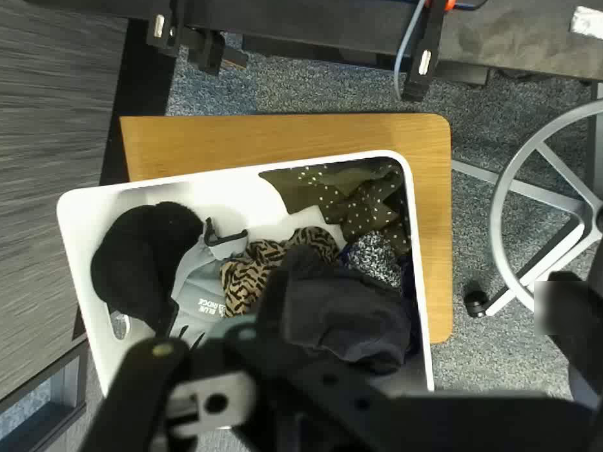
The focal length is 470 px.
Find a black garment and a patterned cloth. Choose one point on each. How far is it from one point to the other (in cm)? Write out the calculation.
Black garment: at (155, 231), depth ≈ 59.8 cm
Patterned cloth: at (352, 188), depth ≈ 55.7 cm
Difference across the image ≈ 25.3 cm
Depth difference = 59.8 − 55.7 = 4.1 cm
Total distance = √(difference across the image² + depth difference²) = √(25.3² + 4.1²) = 25.6 cm
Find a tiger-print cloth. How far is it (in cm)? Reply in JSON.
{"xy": [246, 270], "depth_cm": 60.6}
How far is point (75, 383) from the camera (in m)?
1.541
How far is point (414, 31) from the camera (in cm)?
40.8
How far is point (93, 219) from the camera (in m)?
0.558
